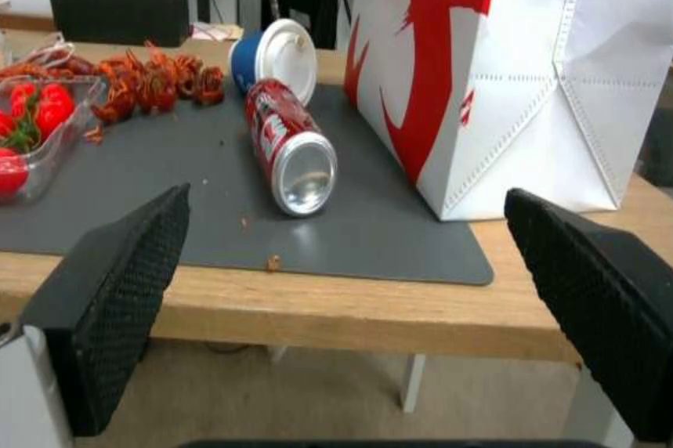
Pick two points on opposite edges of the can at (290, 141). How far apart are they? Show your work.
Physical size ≈ 13.3 cm
Endpoints: (264, 79), (319, 208)
Size in the image = √((319 - 264)² + (208 - 79)²) = 140 px
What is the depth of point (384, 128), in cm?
40.8
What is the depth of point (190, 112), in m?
0.47
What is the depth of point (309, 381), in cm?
113.2
